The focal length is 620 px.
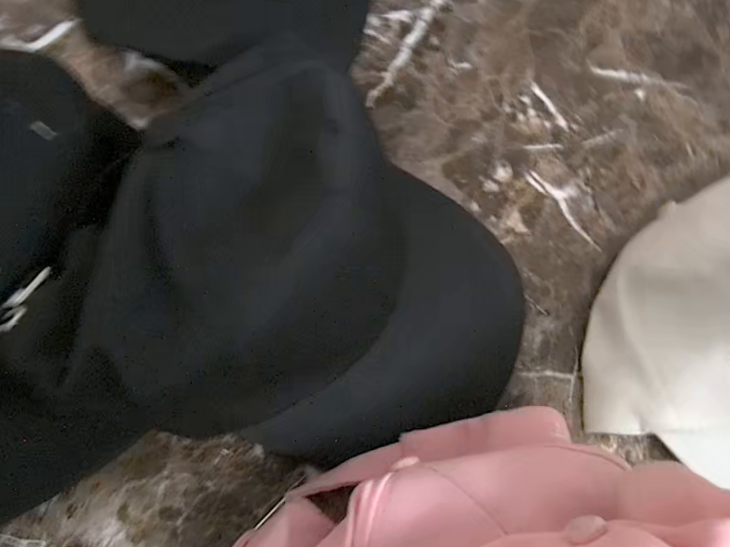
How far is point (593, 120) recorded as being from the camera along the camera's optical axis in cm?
44.7

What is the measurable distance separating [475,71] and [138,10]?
213 millimetres

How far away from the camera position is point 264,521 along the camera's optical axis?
0.297 meters

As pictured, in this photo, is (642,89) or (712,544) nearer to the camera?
(712,544)

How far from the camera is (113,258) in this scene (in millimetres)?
258

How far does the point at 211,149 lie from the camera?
284 mm

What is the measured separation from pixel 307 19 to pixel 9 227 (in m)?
0.215

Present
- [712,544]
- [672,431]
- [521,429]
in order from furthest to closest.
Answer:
[672,431] > [521,429] > [712,544]

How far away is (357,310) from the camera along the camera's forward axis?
0.983 ft

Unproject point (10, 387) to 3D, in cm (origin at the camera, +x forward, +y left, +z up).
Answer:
(29.2, 14.9, -4.8)

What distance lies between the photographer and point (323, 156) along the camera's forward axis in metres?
0.283

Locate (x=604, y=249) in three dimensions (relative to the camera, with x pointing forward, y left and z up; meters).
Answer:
(0.403, -0.164, 0.015)

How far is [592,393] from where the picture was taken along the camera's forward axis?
35.0 cm

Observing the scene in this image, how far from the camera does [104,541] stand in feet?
0.981

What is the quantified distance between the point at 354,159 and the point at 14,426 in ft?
0.597

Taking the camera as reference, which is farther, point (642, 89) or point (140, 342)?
point (642, 89)

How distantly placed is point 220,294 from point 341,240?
5.6cm

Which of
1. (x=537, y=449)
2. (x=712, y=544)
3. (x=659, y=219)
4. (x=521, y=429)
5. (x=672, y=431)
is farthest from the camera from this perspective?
(x=659, y=219)

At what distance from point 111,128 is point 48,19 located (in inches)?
4.04

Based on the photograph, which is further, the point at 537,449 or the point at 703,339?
the point at 703,339

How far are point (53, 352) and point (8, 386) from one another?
52 mm

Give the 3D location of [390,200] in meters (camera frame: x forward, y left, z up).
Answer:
(0.322, -0.016, 0.033)

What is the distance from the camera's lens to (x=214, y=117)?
0.291 meters
